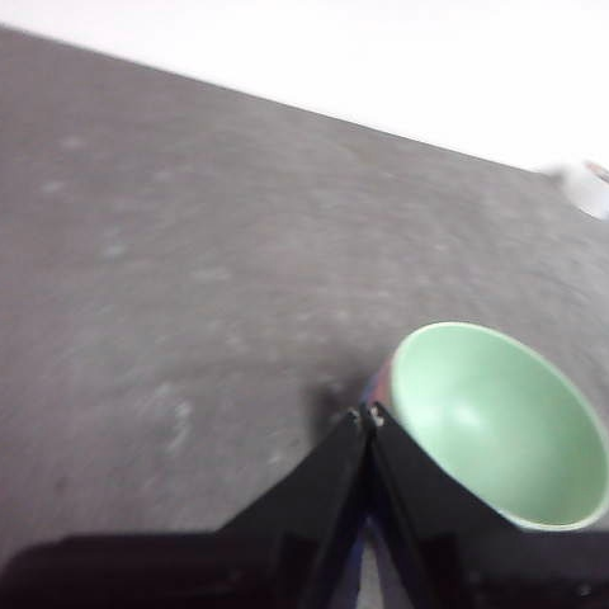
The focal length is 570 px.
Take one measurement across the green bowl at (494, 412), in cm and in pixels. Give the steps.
Real size ≈ 15.4 cm
Edge pixels: (402, 341), (608, 504)
Apparent size = sqrt((608 - 402)^2 + (504 - 341)^2) = 263 px
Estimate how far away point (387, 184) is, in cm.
78.5
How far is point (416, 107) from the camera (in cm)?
90.4
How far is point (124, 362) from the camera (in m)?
0.394
